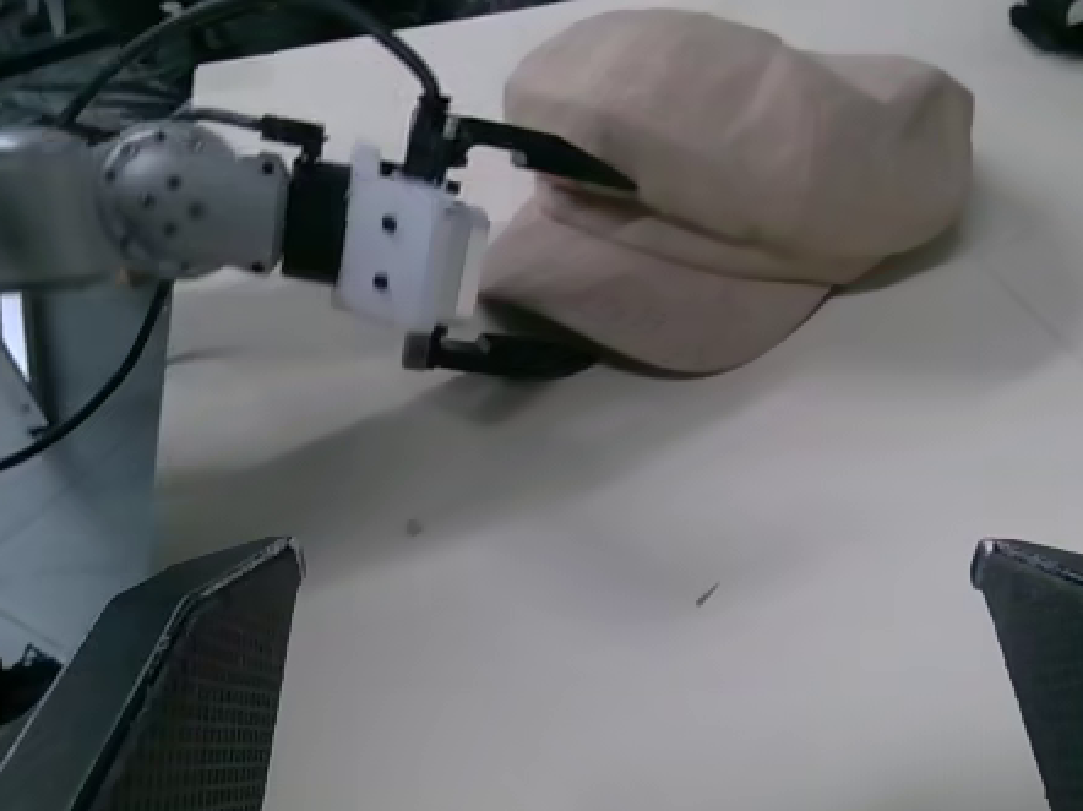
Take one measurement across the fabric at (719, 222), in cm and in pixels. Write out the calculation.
True size ≈ 15.7 cm
Edge pixels: (687, 374), (761, 29)
Apparent size = sqrt((761 - 687)^2 + (374 - 29)^2) = 353 px
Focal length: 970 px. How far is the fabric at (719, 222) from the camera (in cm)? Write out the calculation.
Depth = focal length * true size / apparent size = 970 * 15.7 / 353 = 43.1 cm
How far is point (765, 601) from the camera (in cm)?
32.2
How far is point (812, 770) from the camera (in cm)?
27.6
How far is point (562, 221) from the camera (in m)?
0.43
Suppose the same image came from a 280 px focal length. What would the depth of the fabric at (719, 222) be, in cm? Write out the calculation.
Depth = focal length * true size / apparent size = 280 * 15.7 / 353 = 12.5 cm
